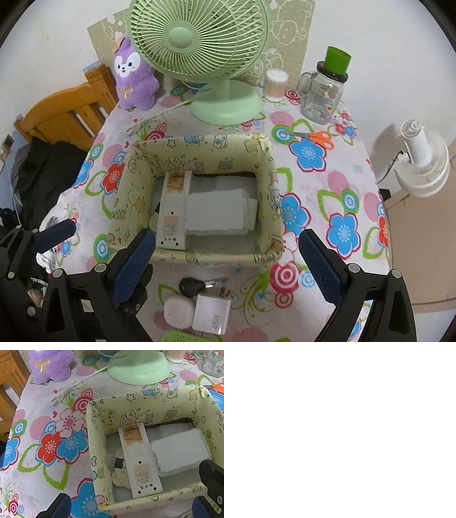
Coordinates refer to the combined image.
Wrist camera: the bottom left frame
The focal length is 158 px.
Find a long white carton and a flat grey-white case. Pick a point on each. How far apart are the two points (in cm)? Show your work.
Long white carton: pixel (138, 457), depth ≈ 24.2 cm
Flat grey-white case: pixel (180, 449), depth ≈ 22.5 cm
Offset in the image plane ≈ 6.3 cm
Depth offset = 24.2 - 22.5 = 1.7 cm
Total distance = √(offset in the image plane² + depth offset²) = √(6.3² + 1.7²) = 6.5 cm
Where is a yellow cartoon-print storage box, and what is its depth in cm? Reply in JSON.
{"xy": [101, 467], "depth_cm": 18.4}
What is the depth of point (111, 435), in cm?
29.0
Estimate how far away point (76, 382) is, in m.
0.377
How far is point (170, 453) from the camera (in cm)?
22.6
